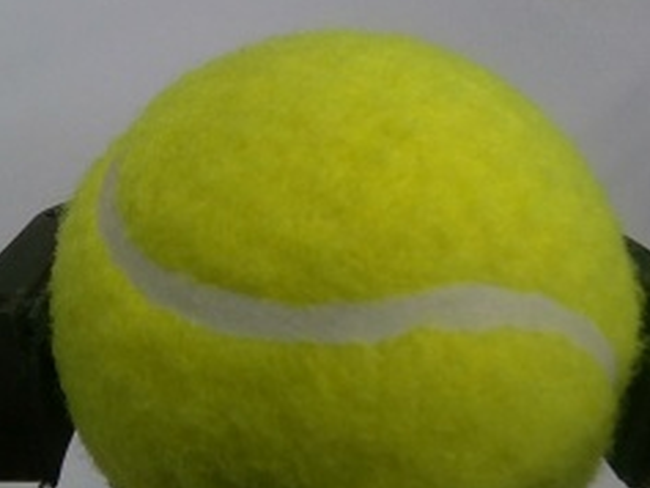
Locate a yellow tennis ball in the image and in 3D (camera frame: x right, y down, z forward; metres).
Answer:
(346, 311), at (0.002, 0.006, 0.050)

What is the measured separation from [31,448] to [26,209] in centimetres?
17.0

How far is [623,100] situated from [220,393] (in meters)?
0.382

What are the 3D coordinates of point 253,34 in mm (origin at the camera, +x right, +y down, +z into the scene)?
(-37, -107, 298)

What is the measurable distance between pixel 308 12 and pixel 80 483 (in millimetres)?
252

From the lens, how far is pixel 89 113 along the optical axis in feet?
0.805

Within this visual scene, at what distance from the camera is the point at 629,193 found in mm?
337

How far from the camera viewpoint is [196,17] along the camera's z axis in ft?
0.950

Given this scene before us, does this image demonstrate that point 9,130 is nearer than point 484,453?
No

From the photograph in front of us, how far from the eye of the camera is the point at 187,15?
0.289 m

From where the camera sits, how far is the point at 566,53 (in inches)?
14.75

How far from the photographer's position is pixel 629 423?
0.285 ft

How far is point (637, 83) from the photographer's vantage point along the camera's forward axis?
0.383 metres

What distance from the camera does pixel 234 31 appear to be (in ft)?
0.965

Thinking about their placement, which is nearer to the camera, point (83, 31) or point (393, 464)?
point (393, 464)

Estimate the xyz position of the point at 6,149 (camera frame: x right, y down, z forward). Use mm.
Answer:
(-129, -38, 225)

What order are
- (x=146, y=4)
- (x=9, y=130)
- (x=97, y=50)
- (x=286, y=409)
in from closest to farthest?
(x=286, y=409) → (x=9, y=130) → (x=97, y=50) → (x=146, y=4)
